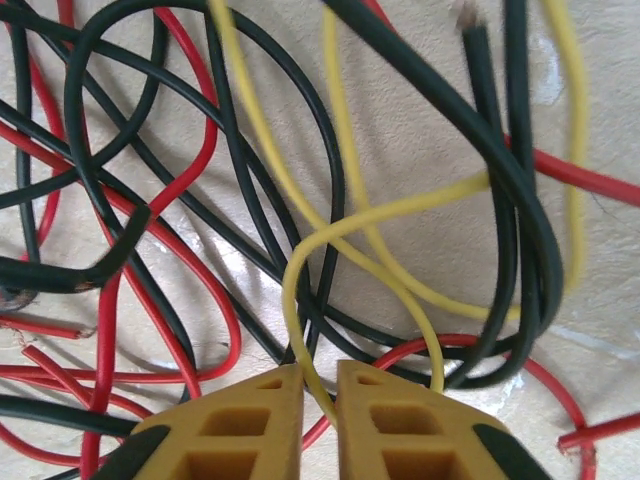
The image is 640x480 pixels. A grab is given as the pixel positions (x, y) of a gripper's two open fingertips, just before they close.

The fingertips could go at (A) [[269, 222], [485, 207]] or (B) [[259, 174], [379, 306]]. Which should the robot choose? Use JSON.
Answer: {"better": "B", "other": "slips"}

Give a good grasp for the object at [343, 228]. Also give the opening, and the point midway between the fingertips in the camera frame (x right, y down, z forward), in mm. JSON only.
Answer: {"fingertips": [[326, 113], [410, 308]], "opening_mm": 53, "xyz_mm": [13, -5, 97]}

